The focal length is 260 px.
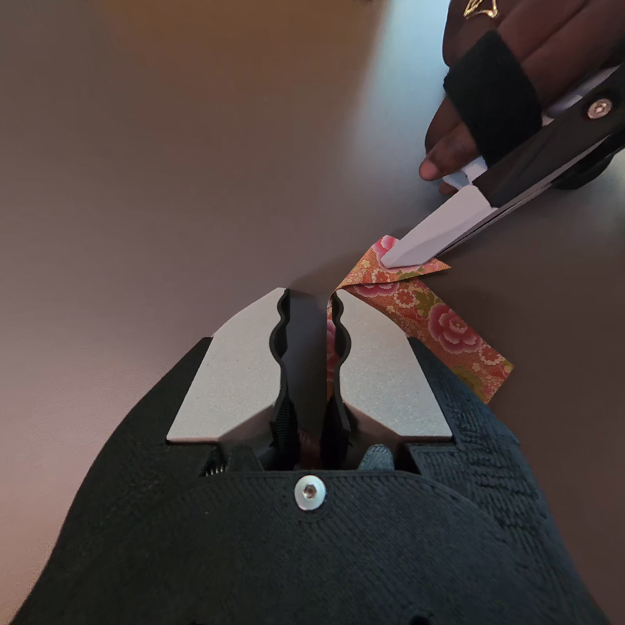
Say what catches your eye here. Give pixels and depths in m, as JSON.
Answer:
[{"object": "brown table", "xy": [169, 169], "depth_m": 0.158}, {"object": "floral orange-and-pink paper", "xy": [439, 331], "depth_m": 0.151}]

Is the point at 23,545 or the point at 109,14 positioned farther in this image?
the point at 109,14

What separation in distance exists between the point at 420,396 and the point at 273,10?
0.300m

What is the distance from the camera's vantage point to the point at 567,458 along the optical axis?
0.468 feet

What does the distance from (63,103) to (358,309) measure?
0.705 ft

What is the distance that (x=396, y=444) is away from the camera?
0.204 feet

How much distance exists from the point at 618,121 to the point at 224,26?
9.83 inches

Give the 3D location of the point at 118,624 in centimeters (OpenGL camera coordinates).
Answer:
(-2.7, -4.3, -3.6)

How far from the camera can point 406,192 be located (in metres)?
0.177

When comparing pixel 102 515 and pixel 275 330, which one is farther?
pixel 275 330

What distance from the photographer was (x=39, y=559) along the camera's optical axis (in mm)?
105

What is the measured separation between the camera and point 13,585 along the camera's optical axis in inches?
4.00

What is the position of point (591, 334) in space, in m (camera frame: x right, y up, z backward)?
(0.176, -0.014, -0.165)

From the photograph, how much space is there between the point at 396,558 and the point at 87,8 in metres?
0.326

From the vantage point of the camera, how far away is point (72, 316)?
0.427 feet

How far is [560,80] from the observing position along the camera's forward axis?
9.6 cm

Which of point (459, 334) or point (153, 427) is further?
point (459, 334)

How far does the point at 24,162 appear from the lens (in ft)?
0.484
